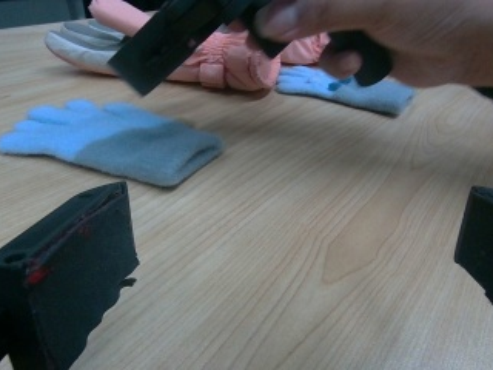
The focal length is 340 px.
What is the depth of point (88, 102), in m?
0.258
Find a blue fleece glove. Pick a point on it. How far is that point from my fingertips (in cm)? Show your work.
Where the fingertips would meet: at (292, 207), depth ≈ 11.4 cm
Blue fleece glove: at (114, 139), depth ≈ 21.0 cm
Forward = object depth - fingertip depth = 21.0 - 11.4 = 9.6 cm
Right of the fingertips ≈ -10.3 cm
Down from the fingertips ≈ -3.6 cm
Distance = √(forward² + right² + down²) = √(9.6² + (-10.3)² + (-3.6)²) = 14.5 cm
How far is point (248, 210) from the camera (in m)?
0.187
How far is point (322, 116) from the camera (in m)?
0.292
